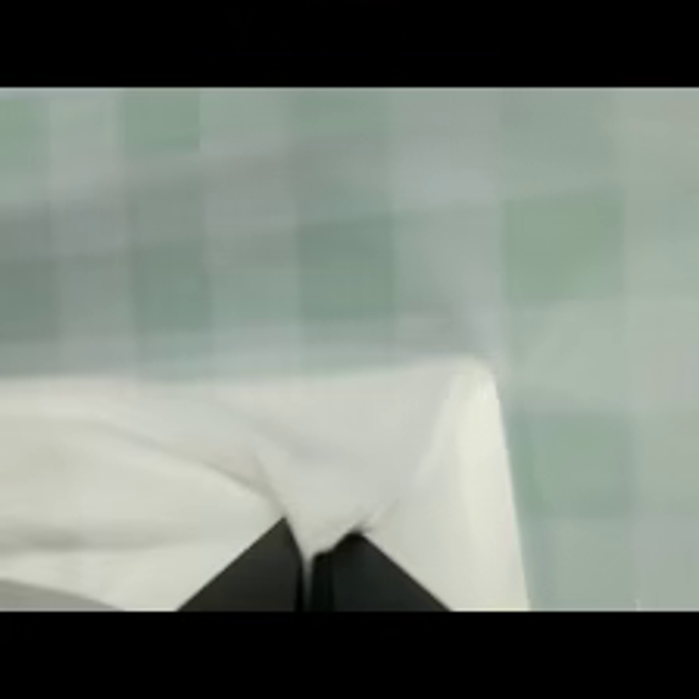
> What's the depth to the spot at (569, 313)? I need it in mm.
256
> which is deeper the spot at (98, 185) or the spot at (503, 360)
spot at (98, 185)
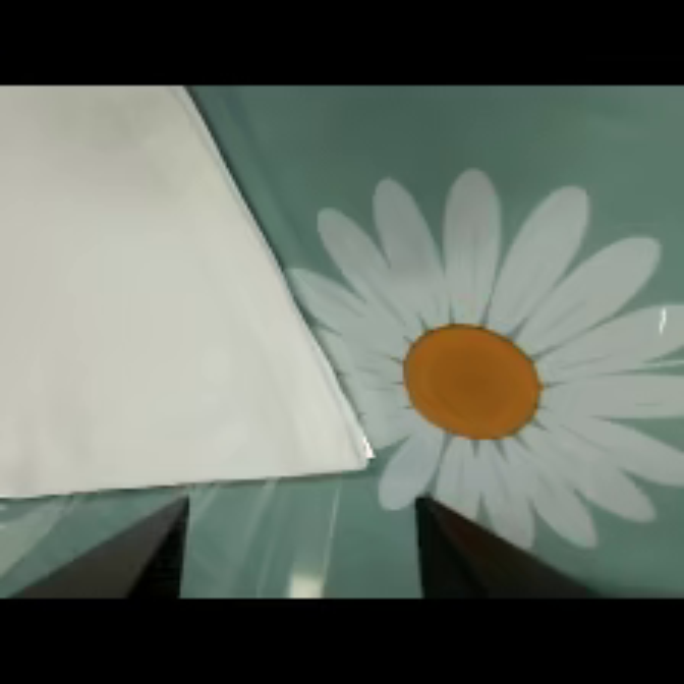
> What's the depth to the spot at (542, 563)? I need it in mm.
149
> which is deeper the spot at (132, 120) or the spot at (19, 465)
spot at (19, 465)
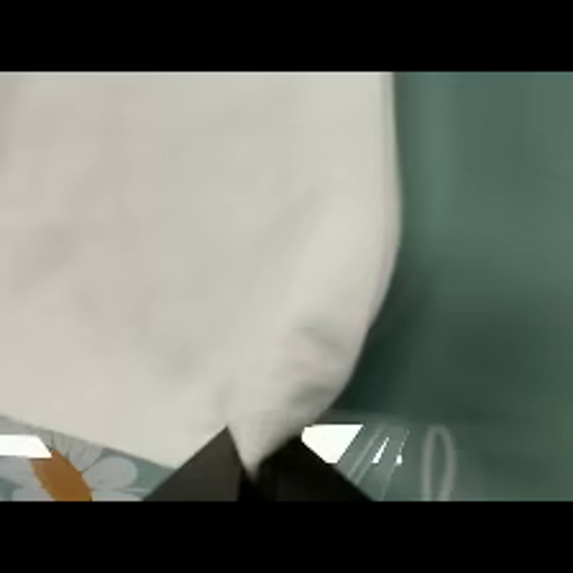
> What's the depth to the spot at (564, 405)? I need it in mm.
124
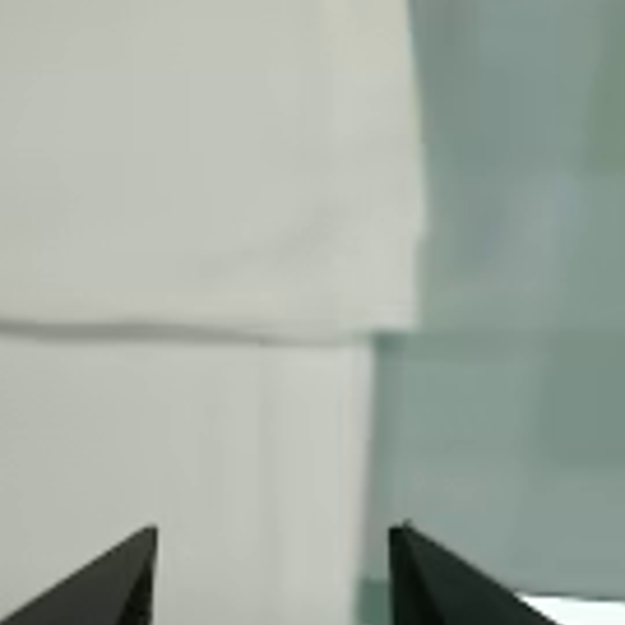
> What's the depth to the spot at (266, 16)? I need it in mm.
242
